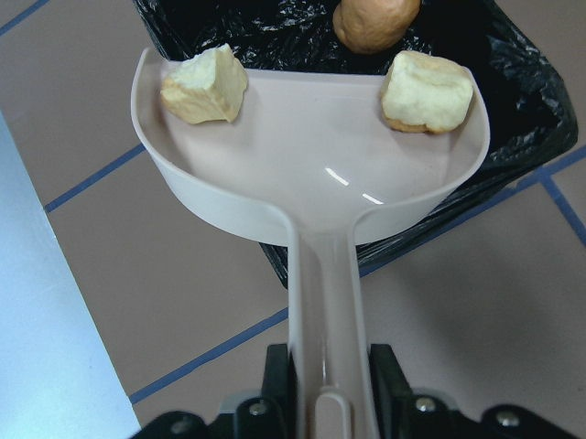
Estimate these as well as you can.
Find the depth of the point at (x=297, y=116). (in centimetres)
Around 24 centimetres
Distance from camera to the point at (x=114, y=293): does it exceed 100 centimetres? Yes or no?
No
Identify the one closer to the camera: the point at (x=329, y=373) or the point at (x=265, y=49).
The point at (x=329, y=373)
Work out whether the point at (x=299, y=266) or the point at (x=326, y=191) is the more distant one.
The point at (x=326, y=191)
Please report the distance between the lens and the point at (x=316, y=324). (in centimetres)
Around 15 centimetres
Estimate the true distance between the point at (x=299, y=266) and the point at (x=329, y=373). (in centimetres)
Around 4 centimetres
